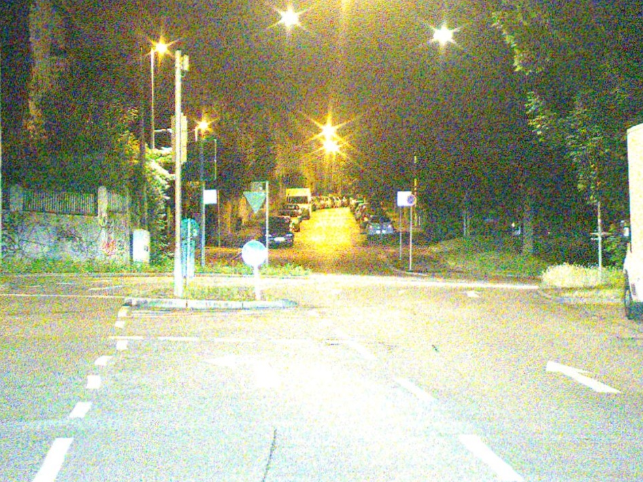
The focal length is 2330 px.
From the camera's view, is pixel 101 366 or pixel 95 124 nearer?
pixel 101 366

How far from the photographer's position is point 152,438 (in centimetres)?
1633

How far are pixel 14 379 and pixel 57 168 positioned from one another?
165ft

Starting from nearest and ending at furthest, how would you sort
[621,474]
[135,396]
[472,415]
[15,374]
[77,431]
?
1. [621,474]
2. [77,431]
3. [472,415]
4. [135,396]
5. [15,374]

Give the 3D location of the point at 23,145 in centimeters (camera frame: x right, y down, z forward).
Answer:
(-880, -281, 6906)

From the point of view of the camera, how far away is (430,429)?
682 inches

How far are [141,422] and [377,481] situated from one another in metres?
3.79

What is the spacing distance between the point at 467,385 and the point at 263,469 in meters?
7.45

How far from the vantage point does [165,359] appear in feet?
81.8

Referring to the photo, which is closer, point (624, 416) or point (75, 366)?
point (624, 416)

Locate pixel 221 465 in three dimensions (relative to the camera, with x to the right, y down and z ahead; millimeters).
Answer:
(-625, 1394, 14554)

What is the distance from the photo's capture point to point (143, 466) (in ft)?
47.8

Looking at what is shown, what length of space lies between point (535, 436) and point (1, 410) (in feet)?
14.4

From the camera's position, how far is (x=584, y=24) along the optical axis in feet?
148

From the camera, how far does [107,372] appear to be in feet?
73.6

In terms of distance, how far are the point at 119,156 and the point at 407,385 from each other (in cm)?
5435

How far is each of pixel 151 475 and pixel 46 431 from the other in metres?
2.72

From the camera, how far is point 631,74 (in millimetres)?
42784

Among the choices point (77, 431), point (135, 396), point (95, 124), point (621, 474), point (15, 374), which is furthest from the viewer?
point (95, 124)

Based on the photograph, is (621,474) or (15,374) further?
(15,374)

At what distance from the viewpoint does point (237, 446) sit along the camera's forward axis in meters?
15.8

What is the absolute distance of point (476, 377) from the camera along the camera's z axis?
917 inches

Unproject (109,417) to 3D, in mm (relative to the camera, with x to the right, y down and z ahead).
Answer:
(-1621, 1338, 17873)
